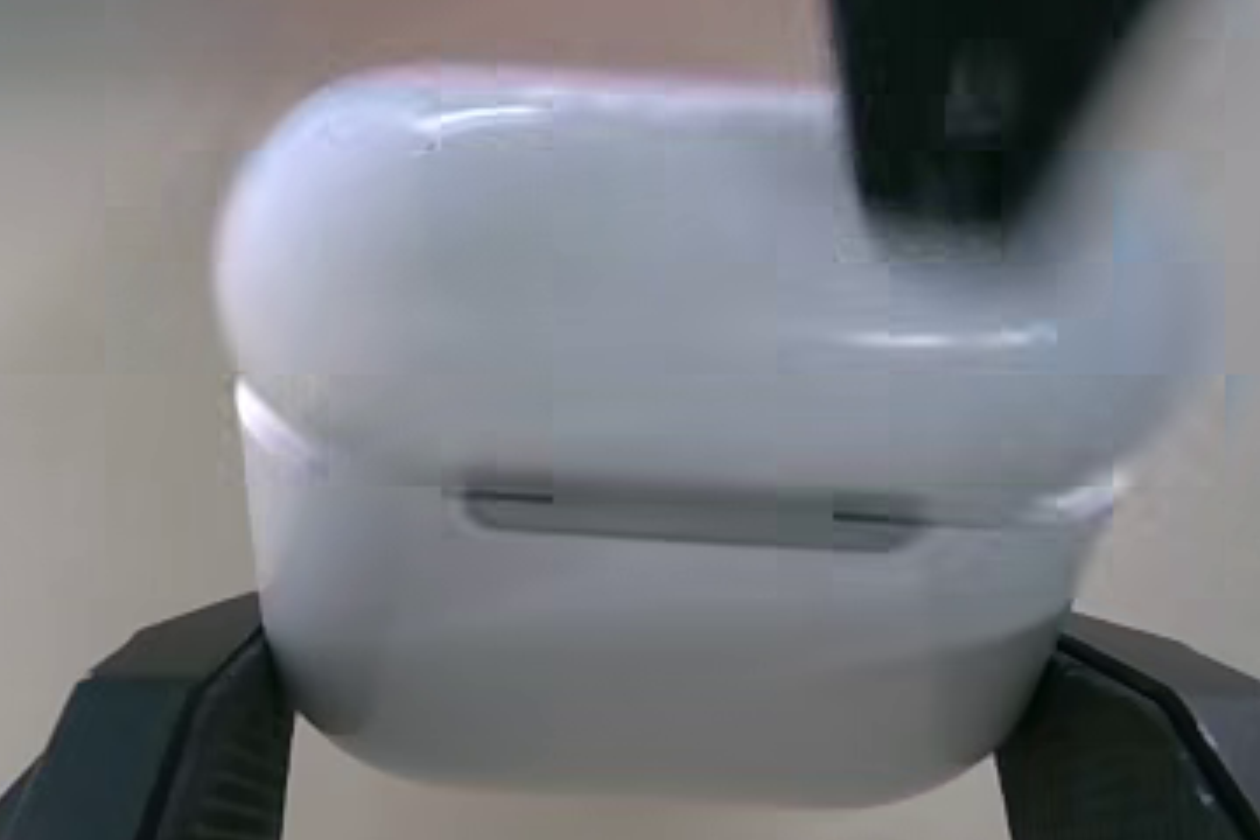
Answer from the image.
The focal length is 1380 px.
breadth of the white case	5 cm
